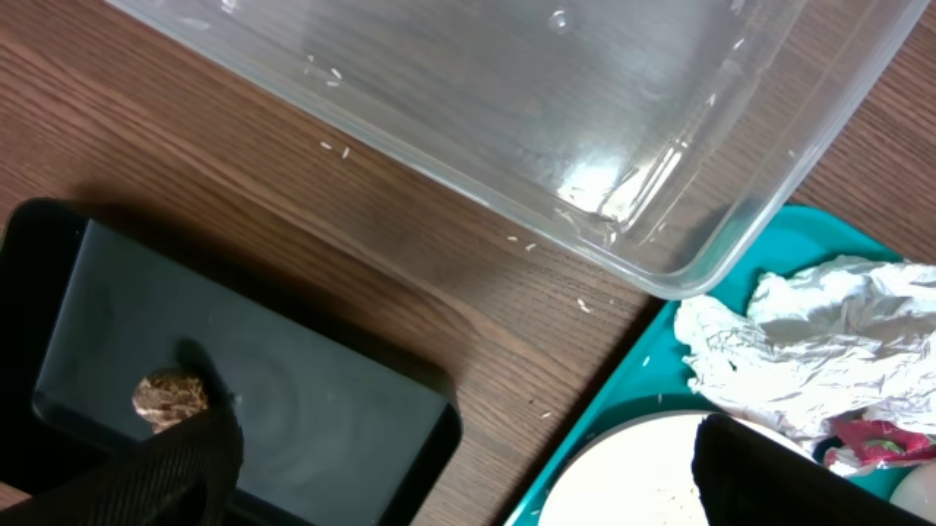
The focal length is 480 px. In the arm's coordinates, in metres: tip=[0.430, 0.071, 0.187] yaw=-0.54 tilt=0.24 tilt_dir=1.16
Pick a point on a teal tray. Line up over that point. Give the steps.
Teal tray: at (808, 235)
Going straight down, the gripper lands at: (478, 252)
Offset right in the picture ≈ 0.186 m
Offset up in the picture ≈ 0.014 m
Picture right, in the arm's axes = (cos(yaw), sin(yaw)) = (cos(-0.54), sin(-0.54)) = (0.858, -0.514)
Picture up, in the arm's axes = (-sin(yaw), cos(yaw)) = (0.514, 0.858)
Move = offset right · picture right + offset up · picture up = 0.186 · (0.858, -0.514) + 0.014 · (0.514, 0.858) = (0.167, -0.084) m
New position = tip + move = (0.430, 0.071) + (0.167, -0.084) = (0.597, -0.013) m
Length of the move = √(0.167² + (-0.084)²) = 0.187 m
Lined up before moving (within 0.02 m)? 0.187 ≥ 0.02, so no
